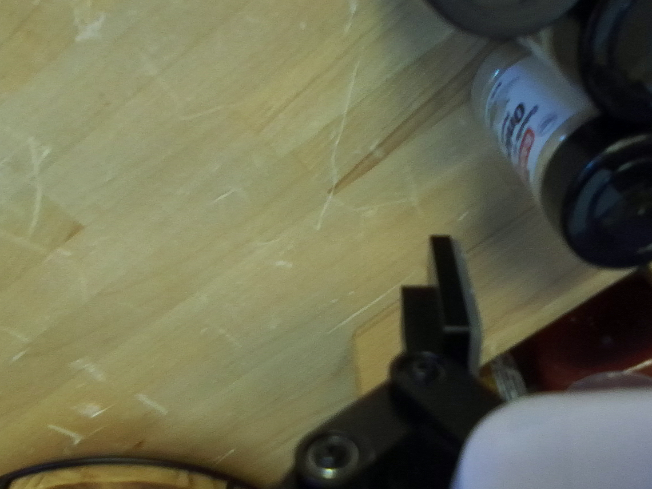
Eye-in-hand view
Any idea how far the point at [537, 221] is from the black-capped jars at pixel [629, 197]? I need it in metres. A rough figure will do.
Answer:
0.12 metres.
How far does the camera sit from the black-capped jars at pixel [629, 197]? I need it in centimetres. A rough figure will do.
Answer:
16 centimetres.
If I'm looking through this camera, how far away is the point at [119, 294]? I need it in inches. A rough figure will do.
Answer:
12 inches.
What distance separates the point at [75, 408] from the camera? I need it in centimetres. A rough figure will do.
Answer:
34 centimetres.
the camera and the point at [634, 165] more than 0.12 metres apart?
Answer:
Yes.
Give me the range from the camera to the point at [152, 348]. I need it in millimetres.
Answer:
319 millimetres.
